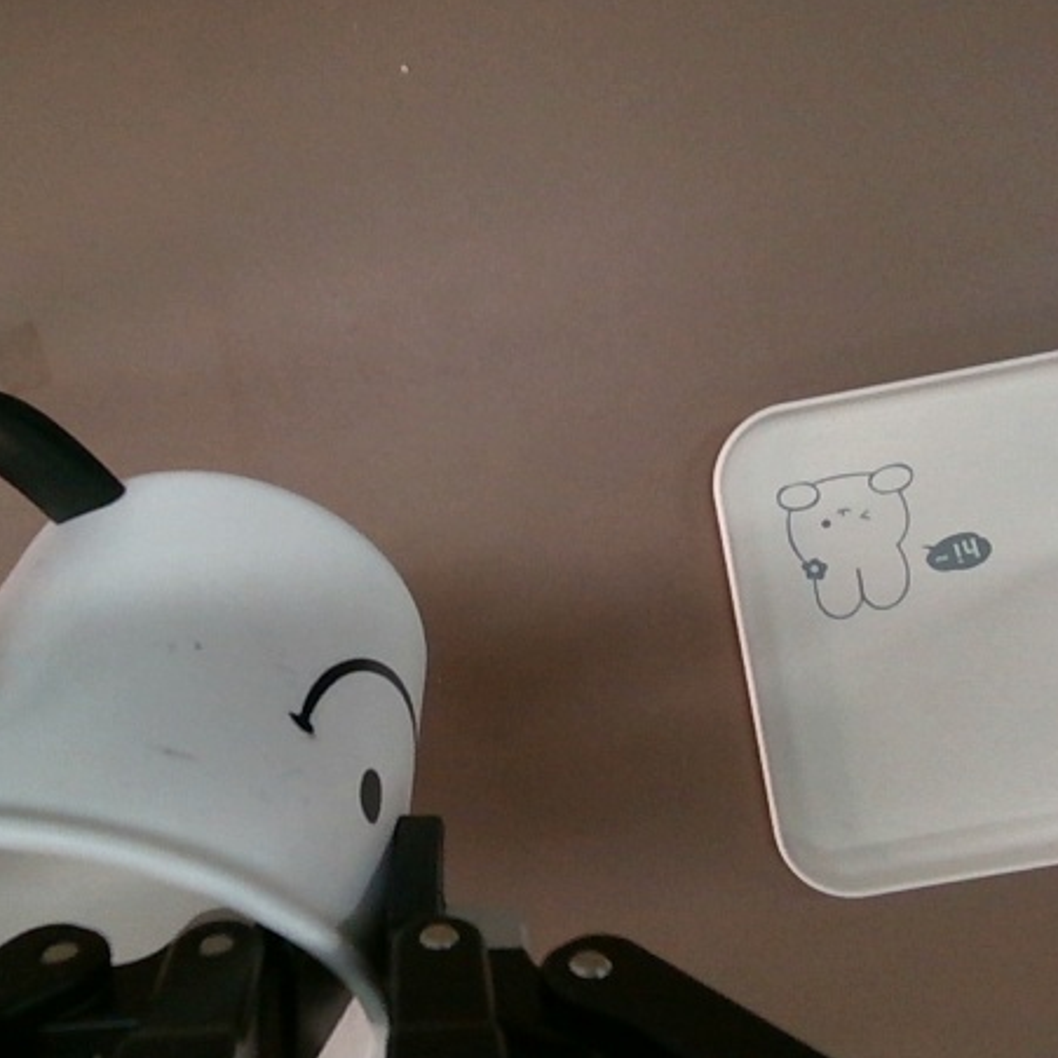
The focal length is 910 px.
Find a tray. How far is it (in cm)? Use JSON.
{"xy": [951, 575], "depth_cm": 39.5}
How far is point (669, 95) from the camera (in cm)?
39.2
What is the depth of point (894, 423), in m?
0.392
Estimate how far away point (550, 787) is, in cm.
41.0
